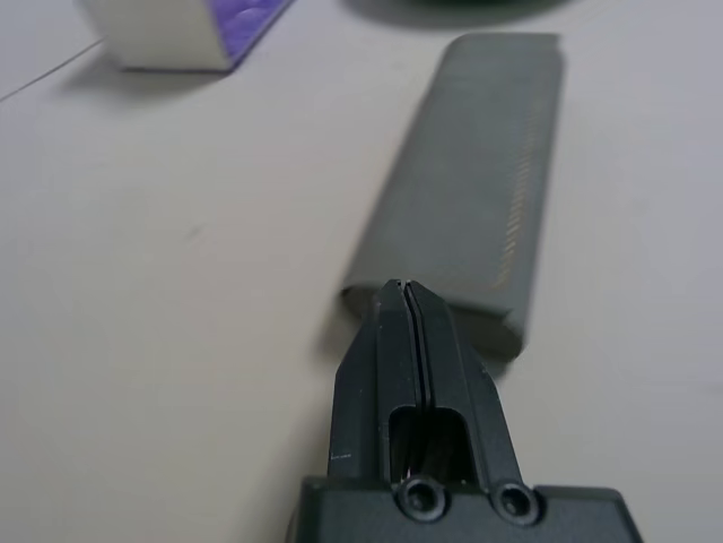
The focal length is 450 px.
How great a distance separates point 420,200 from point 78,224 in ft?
0.535

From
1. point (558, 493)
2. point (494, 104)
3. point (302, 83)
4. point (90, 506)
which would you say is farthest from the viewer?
point (302, 83)

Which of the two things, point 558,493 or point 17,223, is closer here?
point 558,493

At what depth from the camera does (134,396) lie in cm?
14.9

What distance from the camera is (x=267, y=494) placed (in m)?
0.125

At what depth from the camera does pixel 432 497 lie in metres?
0.060

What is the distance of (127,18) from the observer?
25.9 cm

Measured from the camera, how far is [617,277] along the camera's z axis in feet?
0.490

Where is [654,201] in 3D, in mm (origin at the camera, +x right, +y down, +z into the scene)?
(111, -28, 166)

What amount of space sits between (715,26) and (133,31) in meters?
0.321

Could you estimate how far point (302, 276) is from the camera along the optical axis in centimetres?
16.6

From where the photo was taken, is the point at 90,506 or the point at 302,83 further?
the point at 302,83

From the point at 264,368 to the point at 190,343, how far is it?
0.103 ft

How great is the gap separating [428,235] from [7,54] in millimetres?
379

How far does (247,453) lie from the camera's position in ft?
0.435

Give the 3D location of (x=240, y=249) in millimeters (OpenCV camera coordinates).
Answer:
(-49, -11, 181)

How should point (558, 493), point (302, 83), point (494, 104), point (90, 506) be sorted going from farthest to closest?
1. point (302, 83)
2. point (494, 104)
3. point (90, 506)
4. point (558, 493)

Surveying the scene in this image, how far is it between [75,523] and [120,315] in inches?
2.84

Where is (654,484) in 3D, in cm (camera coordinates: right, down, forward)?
(7.5, 5.3, 11.3)

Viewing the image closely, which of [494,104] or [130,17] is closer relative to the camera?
[494,104]

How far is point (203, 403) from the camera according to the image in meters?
0.144

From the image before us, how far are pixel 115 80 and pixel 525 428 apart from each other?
31.5 centimetres

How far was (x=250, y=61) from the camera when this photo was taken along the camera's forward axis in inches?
10.83
